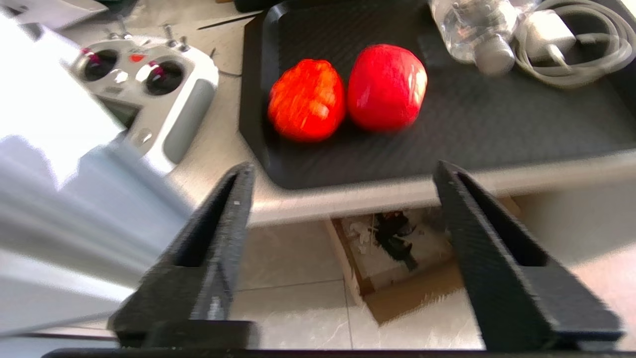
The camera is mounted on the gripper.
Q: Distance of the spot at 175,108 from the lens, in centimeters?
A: 36.3 centimeters.
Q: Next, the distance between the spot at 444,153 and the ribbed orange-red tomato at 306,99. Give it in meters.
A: 0.157 meters.
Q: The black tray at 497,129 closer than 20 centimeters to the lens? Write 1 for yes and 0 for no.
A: 0
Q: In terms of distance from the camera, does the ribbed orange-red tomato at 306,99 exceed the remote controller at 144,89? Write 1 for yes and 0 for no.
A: 0
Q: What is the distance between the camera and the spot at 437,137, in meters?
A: 0.355 meters.
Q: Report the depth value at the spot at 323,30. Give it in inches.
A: 18.0 inches.
